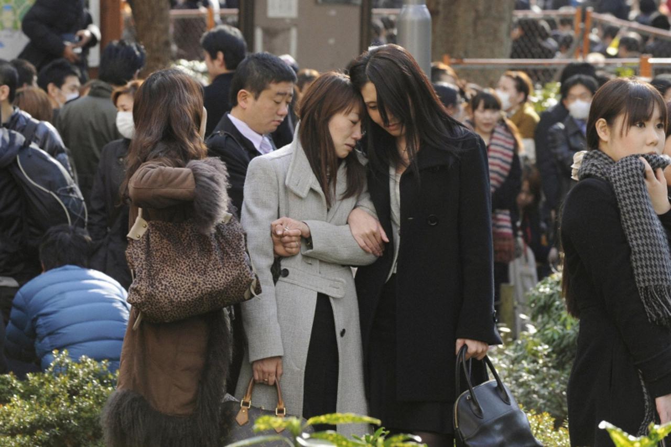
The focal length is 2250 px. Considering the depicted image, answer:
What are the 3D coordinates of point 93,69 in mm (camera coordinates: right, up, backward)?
(-2368, 1500, -22000)

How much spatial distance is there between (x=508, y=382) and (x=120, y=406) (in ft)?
19.1

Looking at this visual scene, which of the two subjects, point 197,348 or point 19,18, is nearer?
point 197,348

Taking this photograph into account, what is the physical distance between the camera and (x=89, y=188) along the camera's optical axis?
15828mm

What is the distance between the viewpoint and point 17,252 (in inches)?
510

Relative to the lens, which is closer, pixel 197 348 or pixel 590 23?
pixel 197 348

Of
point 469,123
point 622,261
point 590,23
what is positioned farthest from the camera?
point 590,23

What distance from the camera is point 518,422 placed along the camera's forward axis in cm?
777

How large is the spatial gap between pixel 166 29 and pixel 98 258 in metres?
11.4

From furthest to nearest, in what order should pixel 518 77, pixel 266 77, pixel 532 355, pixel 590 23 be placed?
pixel 590 23 → pixel 518 77 → pixel 532 355 → pixel 266 77

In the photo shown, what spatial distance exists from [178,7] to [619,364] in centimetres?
3172

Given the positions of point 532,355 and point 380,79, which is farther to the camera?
point 532,355

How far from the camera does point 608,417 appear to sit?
296 inches

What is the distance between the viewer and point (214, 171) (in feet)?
25.5

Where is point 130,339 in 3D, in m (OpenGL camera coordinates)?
(-0.74, -0.42, -8.09)

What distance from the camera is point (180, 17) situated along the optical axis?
34.3 metres

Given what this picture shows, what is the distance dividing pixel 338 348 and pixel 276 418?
3671mm

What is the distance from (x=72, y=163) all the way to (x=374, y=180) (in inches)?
280

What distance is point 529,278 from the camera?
19.1m

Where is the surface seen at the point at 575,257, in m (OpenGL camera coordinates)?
(0.82, -0.11, -7.68)

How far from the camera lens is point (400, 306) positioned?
320 inches

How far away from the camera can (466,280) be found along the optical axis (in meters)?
8.08

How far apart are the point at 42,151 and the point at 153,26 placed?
1162 cm
